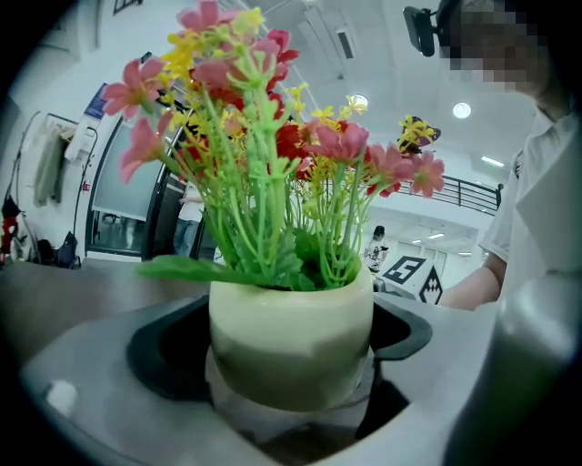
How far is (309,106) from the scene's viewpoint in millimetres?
3220

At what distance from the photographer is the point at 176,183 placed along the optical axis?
5.775ft

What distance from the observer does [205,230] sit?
237.5 cm

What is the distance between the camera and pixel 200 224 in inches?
88.85

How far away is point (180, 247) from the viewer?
6.583 feet

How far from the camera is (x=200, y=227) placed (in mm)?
2264

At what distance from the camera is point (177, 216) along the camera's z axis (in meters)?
1.899
